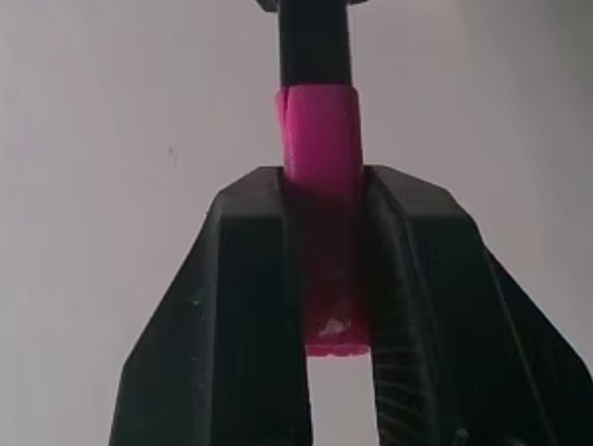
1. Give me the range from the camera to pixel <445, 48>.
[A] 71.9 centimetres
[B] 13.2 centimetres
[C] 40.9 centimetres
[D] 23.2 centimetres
B
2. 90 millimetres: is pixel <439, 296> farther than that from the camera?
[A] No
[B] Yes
A
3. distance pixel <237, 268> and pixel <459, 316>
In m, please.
0.020 metres
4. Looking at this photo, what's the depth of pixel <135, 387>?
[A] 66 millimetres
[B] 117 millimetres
A
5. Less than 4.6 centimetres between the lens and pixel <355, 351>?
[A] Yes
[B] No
B
